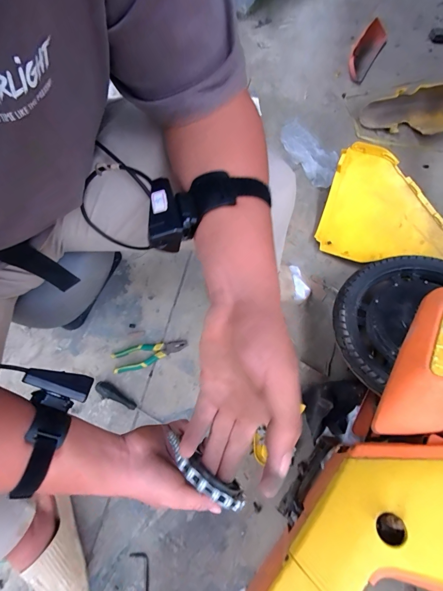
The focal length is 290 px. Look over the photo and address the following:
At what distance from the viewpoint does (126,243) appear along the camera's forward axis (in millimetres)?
427

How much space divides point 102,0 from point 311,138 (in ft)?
3.141

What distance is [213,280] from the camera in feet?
0.855

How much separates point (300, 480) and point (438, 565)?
0.277 metres

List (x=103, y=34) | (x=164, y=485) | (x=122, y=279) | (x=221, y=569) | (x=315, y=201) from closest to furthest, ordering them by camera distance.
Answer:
(x=103, y=34) < (x=164, y=485) < (x=221, y=569) < (x=122, y=279) < (x=315, y=201)

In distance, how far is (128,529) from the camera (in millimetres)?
648

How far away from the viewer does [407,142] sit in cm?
103.5

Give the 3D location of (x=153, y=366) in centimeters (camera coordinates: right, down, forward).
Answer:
(-17.9, 18.6, 77.3)

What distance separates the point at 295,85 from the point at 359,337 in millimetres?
1165

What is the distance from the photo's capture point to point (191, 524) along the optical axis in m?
0.659

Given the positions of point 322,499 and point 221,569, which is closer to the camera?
point 322,499

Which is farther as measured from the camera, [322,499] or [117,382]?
[117,382]

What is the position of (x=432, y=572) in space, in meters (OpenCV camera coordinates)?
(0.288, 0.378, 0.403)

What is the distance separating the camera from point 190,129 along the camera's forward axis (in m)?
0.276

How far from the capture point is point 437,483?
0.452 meters

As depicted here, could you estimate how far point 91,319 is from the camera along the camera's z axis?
0.810 meters

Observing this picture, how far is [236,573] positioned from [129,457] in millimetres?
523

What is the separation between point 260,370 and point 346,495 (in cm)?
42.9

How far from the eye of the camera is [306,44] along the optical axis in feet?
4.177

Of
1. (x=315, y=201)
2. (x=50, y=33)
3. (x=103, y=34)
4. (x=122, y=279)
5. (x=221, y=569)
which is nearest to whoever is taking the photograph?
(x=50, y=33)

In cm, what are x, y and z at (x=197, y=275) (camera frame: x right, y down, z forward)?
(-6.8, -5.7, 83.2)

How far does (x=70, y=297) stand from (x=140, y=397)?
322mm

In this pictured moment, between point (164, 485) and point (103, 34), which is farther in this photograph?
point (164, 485)
